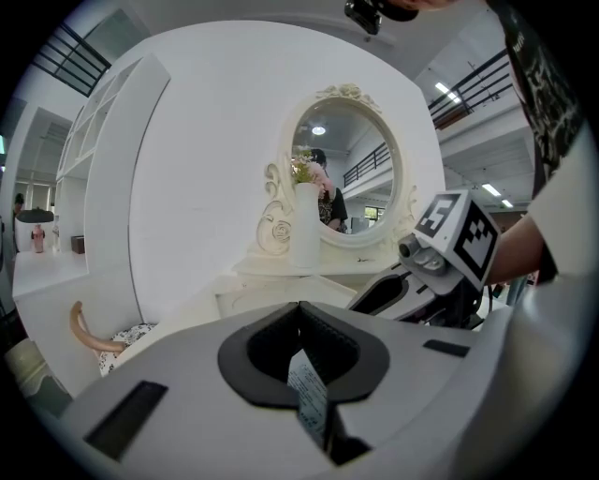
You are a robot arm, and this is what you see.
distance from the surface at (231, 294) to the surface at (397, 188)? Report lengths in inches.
26.4 in
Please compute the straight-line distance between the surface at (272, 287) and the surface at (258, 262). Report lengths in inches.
5.8 in
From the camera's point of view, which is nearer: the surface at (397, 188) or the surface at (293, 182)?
the surface at (293, 182)
